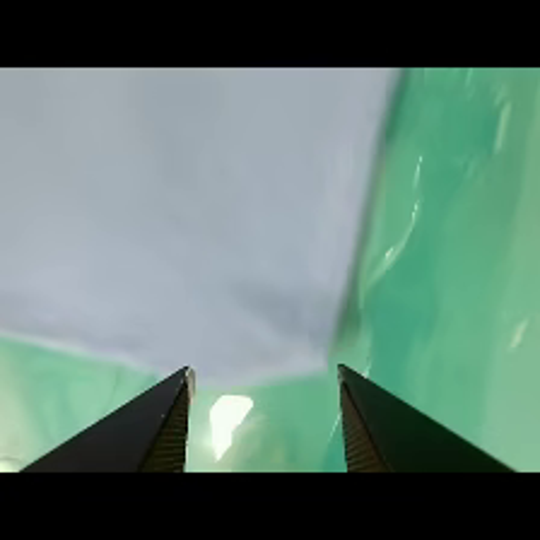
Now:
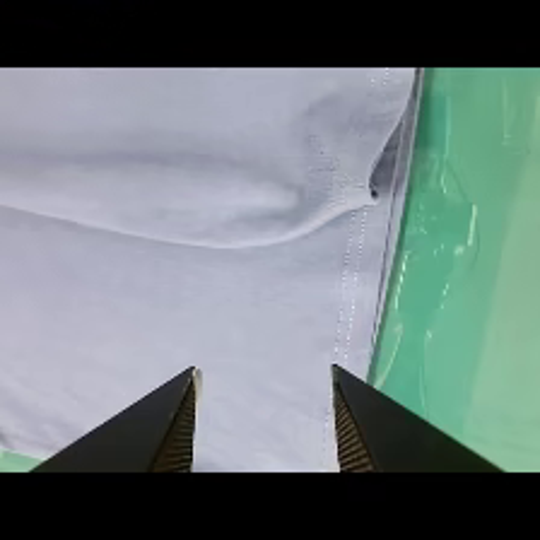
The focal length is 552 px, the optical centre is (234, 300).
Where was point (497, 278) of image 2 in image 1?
out of view
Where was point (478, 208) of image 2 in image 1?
out of view
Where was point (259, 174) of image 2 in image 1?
out of view
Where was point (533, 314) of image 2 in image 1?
out of view
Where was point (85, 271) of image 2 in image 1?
out of view
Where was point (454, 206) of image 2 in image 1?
out of view
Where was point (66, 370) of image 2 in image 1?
out of view
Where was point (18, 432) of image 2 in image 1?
out of view
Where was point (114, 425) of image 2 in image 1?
on the gripper
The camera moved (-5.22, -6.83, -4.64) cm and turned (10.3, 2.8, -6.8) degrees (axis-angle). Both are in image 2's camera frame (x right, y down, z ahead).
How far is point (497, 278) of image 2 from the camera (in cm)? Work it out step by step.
In image 1: out of view, so can't triangulate
Depth ≈ 29.2 cm
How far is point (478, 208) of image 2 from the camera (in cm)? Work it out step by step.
In image 1: out of view, so can't triangulate
Depth ≈ 28.3 cm
